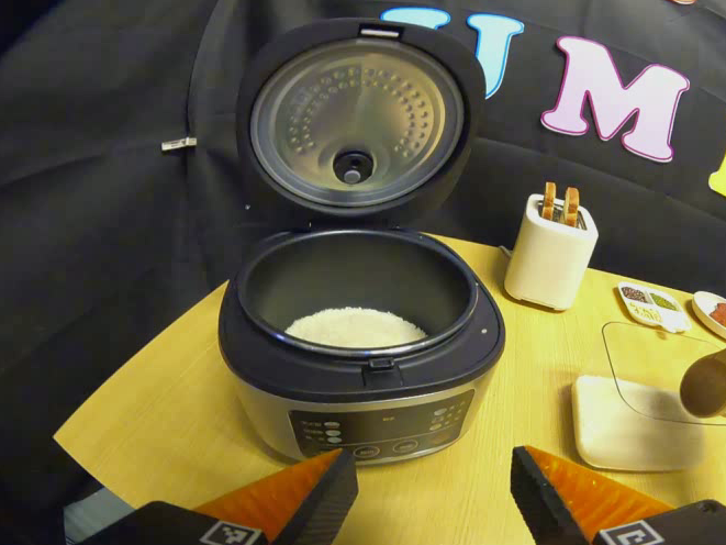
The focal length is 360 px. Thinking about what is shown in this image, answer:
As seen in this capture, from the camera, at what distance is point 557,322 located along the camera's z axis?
0.483 m

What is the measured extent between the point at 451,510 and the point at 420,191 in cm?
34.9

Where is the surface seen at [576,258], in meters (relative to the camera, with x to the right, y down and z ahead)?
(0.314, -0.028, 0.452)

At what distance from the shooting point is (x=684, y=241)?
0.592 meters

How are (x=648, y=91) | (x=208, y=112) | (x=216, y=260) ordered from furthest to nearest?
1. (x=216, y=260)
2. (x=208, y=112)
3. (x=648, y=91)

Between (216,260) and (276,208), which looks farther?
(216,260)

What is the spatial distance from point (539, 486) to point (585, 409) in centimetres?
28.0

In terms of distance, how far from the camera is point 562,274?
1.543 ft

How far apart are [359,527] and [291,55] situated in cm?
43.3

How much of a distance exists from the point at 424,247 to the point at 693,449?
421 millimetres

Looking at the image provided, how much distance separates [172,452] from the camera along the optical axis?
10.21 inches

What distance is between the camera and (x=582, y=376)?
1.117 ft

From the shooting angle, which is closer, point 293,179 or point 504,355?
point 293,179

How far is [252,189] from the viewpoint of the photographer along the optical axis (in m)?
0.338

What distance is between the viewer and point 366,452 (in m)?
0.226

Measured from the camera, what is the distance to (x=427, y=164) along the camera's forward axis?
344mm

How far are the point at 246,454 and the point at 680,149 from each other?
3.322ft

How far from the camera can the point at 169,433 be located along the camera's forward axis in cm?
27.9

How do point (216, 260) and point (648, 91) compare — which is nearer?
point (648, 91)

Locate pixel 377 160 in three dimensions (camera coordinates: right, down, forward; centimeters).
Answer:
(1.1, -12.8, 34.1)

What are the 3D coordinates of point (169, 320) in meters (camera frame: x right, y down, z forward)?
(-0.546, 0.136, 0.864)

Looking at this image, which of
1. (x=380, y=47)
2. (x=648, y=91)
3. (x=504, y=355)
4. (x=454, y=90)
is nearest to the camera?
(x=380, y=47)

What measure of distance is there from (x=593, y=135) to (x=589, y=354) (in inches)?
21.51
